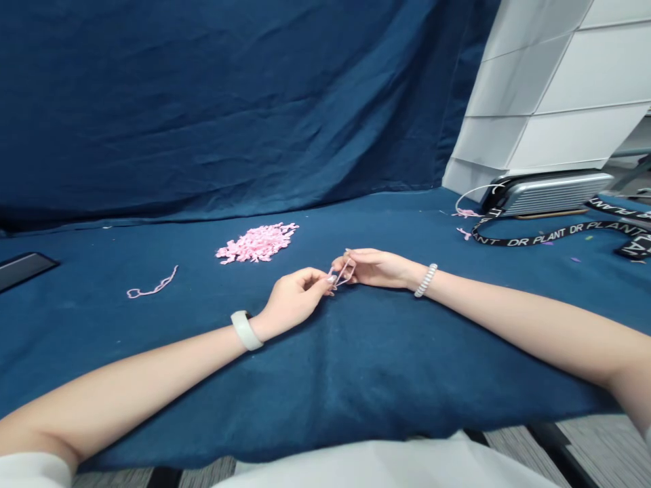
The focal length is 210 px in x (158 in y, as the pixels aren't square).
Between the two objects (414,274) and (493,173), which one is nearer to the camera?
(414,274)

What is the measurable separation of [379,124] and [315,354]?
64.9 cm

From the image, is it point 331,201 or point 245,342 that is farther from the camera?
point 331,201

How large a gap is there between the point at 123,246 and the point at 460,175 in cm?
95.3

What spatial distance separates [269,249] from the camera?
45.6 cm

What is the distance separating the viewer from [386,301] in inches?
12.38

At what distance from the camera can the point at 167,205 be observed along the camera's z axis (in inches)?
27.61

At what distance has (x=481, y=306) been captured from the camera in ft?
0.82

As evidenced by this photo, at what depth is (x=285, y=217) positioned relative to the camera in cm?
62.1

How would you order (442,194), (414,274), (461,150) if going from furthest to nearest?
(442,194)
(461,150)
(414,274)

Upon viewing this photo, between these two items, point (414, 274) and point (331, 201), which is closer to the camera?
point (414, 274)

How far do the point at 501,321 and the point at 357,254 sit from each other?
189 mm

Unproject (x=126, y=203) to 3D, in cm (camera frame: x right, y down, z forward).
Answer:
(-57.0, -15.3, 61.4)

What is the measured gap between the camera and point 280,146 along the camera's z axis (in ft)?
1.85

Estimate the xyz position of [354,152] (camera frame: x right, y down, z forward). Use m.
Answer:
(0.078, -0.323, 0.565)

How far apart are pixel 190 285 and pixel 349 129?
588mm

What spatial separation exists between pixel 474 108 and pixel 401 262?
57.3cm

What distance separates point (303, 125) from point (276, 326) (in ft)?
1.94

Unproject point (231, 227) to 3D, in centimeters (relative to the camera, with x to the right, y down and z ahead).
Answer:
(-25.7, -6.0, 58.7)

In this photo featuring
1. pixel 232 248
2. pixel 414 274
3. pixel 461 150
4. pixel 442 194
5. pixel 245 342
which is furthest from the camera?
pixel 442 194

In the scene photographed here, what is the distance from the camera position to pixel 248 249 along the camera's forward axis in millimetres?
456

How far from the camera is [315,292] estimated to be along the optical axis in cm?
27.8

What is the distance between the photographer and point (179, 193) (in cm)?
63.4
